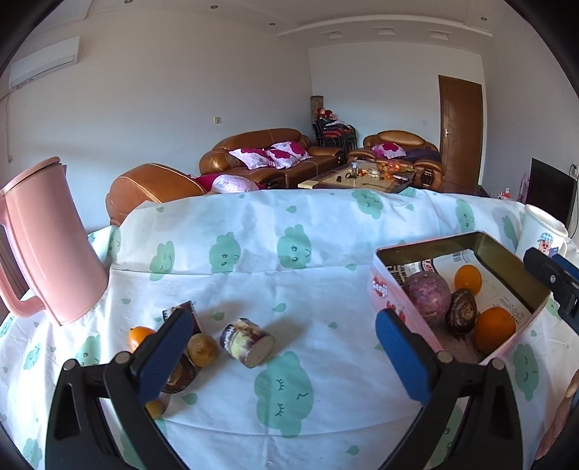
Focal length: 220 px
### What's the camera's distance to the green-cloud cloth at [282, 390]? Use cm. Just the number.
13.9

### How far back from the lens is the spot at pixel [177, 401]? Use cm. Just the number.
12.8

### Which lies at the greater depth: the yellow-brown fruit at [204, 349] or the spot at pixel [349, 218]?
spot at pixel [349, 218]

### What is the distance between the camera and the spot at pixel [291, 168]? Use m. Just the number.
2.448

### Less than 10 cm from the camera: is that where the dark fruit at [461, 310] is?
no

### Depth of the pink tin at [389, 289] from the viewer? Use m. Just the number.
0.170

